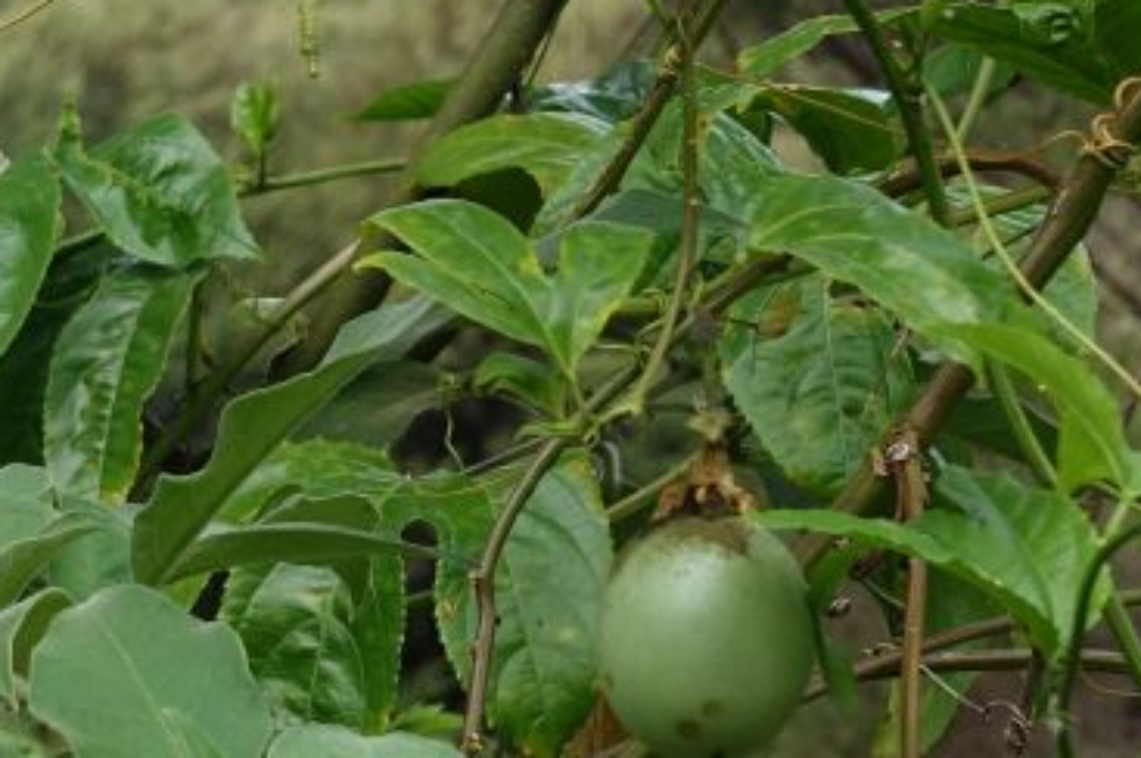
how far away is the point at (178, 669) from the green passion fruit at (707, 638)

19.1 cm

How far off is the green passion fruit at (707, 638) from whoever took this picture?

101.3 cm

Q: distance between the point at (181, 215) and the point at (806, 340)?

17.7 cm

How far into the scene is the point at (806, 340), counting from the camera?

113.9 cm

